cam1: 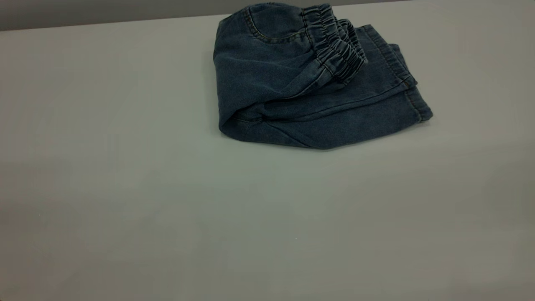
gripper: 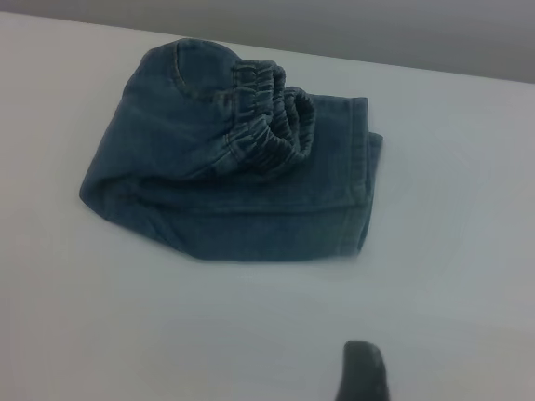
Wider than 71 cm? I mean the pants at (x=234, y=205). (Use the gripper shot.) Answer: no
